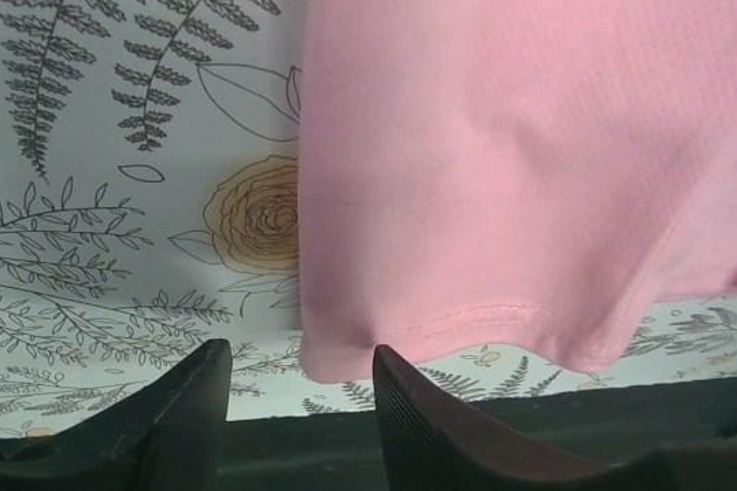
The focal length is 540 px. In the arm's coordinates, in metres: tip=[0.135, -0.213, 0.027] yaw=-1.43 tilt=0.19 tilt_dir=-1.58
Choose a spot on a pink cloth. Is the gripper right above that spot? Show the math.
Pink cloth: pixel (526, 126)
Going straight down, the gripper lands at: (286, 303)
Error right in the picture ~ 0.053 m
Error up in the picture ~ 0.059 m
Picture right, in the arm's axes = (cos(yaw), sin(yaw)) = (cos(-1.43), sin(-1.43)) = (0.140, -0.990)
Picture up, in the arm's axes = (-sin(yaw), cos(yaw)) = (0.990, 0.140)
Move = error right * picture right + error up * picture up = 0.053 * (0.140, -0.990) + 0.059 * (0.990, 0.140) = (0.066, -0.044) m
Target = tip + move = (0.135, -0.213) + (0.066, -0.044) = (0.201, -0.257) m
Length of the move = sqrt(0.066**2 + (-0.044)**2) = 0.079 m
Lined up (within 0.02 m)? 0.079 >= 0.02, so no
